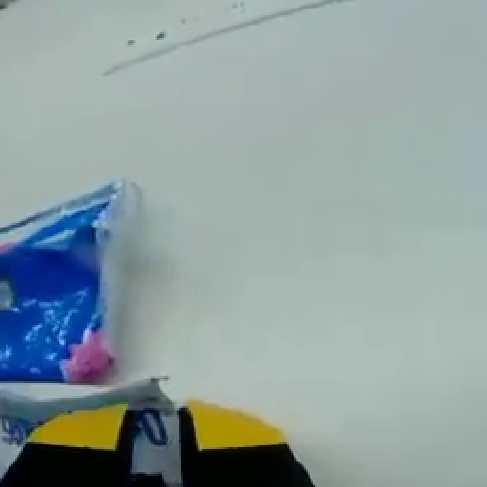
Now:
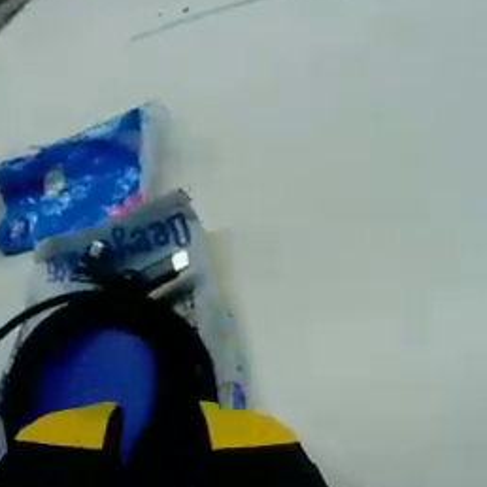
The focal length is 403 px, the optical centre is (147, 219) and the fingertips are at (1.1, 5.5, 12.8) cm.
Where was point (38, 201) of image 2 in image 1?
out of view
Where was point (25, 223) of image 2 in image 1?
out of view
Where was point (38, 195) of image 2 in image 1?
out of view
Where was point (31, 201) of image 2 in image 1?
out of view
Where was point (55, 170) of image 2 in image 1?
[3, 283]
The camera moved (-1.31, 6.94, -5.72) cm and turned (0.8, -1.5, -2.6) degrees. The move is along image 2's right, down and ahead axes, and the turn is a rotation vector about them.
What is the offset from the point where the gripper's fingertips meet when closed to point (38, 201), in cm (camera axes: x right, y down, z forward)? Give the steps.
Same point in image 1: out of view, so can't triangulate
Depth by eye ≈ 27.8 cm
Right of the camera ≈ -7.7 cm
Down from the camera ≈ -1.3 cm
Offset = (right, down, depth) - fingertips = (-7.7, -1.3, 27.8) - (1.1, 5.5, 12.8) = (-8.8, -6.8, 15.0) cm
Is that point where the fingertips would close? no
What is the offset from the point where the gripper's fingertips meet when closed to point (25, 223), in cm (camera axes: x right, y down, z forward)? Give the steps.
Same point in image 1: out of view, so can't triangulate
Depth by eye ≈ 27.2 cm
Right of the camera ≈ -8.5 cm
Down from the camera ≈ 0.3 cm
Offset = (right, down, depth) - fingertips = (-8.5, 0.3, 27.2) - (1.1, 5.5, 12.8) = (-9.6, -5.2, 14.4) cm
Is that point where the fingertips would close? no
